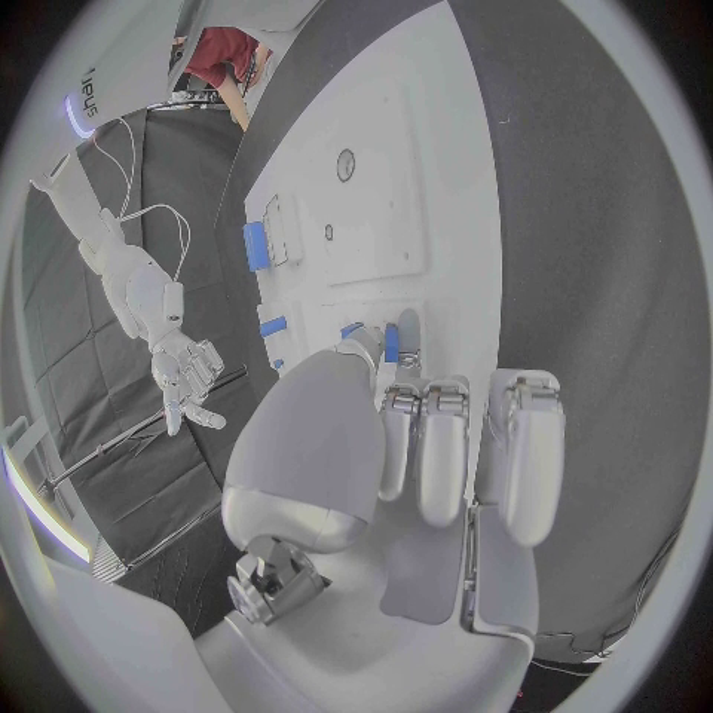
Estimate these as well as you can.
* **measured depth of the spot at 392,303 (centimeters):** 15.1
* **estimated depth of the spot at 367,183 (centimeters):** 13.1
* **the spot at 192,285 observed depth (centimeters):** 80.6
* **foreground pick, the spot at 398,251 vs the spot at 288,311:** spot at 398,251
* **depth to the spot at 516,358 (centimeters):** 10.7
